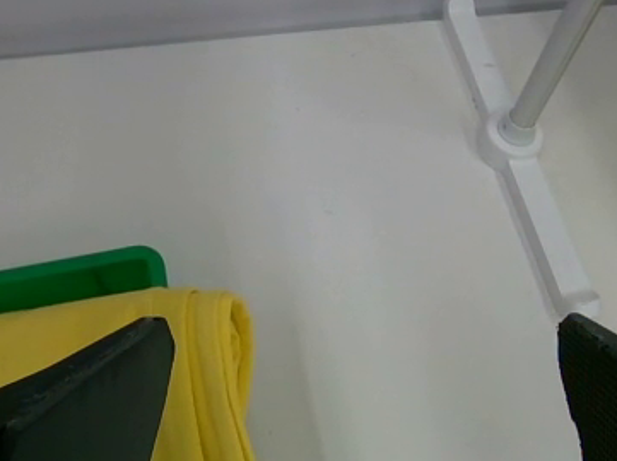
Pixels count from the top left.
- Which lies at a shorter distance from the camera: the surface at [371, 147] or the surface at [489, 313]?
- The surface at [489, 313] is closer.
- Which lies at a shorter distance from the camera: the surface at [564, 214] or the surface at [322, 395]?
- The surface at [322, 395] is closer.
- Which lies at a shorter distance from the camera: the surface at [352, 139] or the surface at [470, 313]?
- The surface at [470, 313] is closer.
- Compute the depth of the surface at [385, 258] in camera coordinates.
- I'd estimate 56.5 centimeters.
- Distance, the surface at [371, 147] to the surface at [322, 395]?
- Just about 24.0 centimeters.
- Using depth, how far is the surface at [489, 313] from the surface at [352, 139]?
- It's about 20.6 centimeters.
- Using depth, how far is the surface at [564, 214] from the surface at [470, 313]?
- Estimated: 14.0 centimeters.
